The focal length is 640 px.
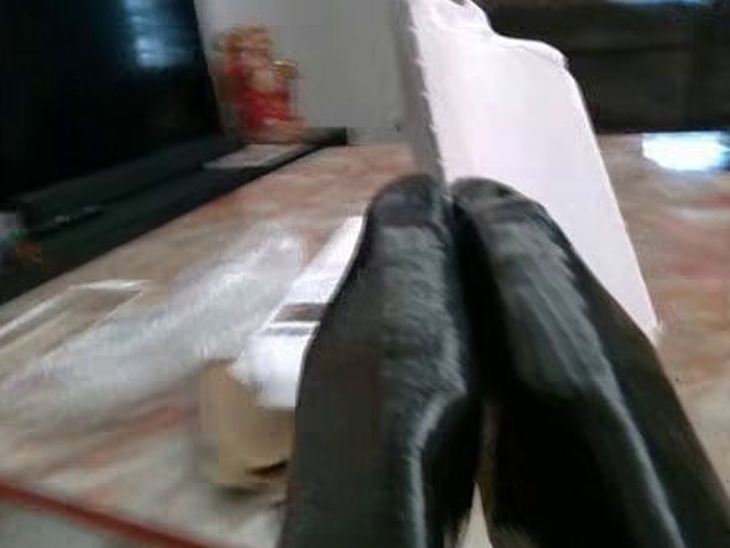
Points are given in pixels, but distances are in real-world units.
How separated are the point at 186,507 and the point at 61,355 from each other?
0.514 ft

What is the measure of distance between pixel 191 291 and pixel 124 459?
0.102 m

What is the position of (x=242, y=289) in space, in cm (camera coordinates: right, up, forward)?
(-7.6, -0.9, 40.1)

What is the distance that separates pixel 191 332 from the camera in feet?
1.287

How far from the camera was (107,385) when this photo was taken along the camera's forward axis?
0.386 meters

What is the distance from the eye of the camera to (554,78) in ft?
0.636

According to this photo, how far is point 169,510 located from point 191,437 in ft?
0.187

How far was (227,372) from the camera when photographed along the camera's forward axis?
1.275ft

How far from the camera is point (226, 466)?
320 mm

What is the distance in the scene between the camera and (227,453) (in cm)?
32.8

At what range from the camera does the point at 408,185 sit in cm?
8.6

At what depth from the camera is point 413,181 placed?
0.087 m

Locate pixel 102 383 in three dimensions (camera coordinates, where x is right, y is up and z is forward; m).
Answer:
(-0.156, -0.064, 0.386)

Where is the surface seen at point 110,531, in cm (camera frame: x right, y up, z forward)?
(-12.2, -12.3, 31.6)

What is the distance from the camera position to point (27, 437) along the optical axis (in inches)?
15.48
